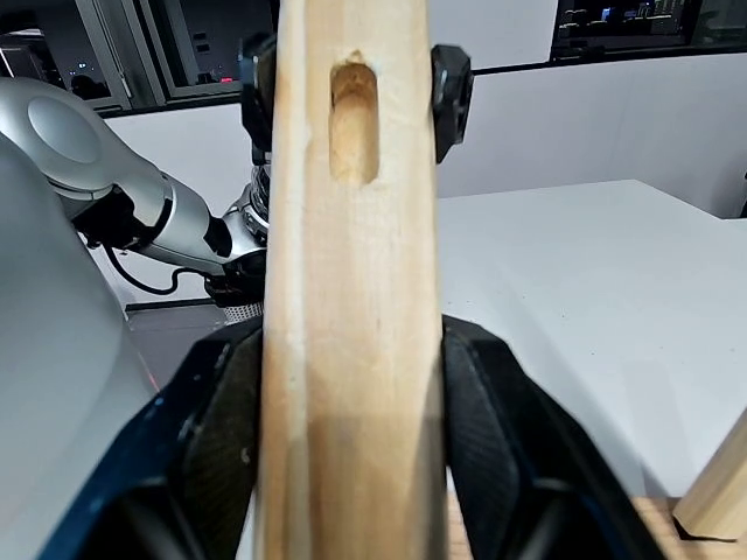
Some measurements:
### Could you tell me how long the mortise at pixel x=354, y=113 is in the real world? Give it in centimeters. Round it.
3 cm

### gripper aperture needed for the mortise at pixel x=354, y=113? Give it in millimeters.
13 mm

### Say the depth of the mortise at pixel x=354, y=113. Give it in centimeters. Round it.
9 cm

